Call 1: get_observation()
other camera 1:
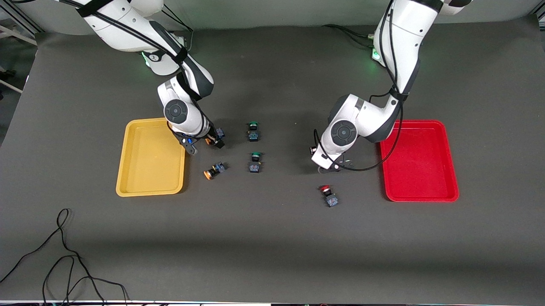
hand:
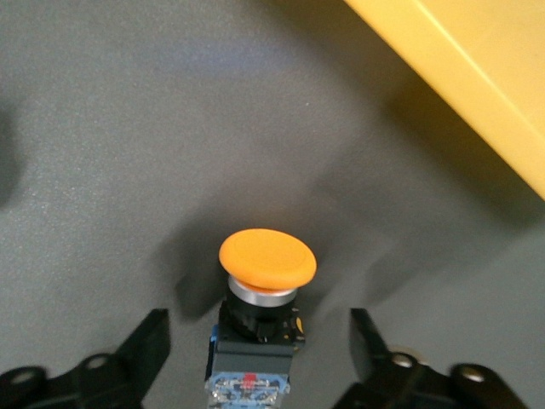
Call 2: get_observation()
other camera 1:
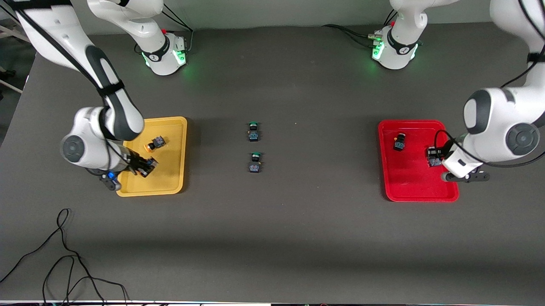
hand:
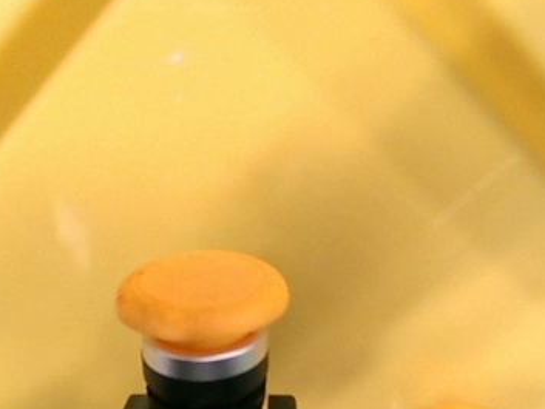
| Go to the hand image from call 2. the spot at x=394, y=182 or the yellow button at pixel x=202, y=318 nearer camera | the yellow button at pixel x=202, y=318 |
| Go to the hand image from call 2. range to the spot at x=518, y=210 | 19.7 cm |
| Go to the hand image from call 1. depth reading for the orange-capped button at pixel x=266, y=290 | 12.8 cm |
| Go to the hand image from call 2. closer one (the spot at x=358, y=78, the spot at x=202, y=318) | the spot at x=202, y=318 |
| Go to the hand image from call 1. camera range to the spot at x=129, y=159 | 13.4 cm |
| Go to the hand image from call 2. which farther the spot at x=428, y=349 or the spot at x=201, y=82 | the spot at x=428, y=349 |
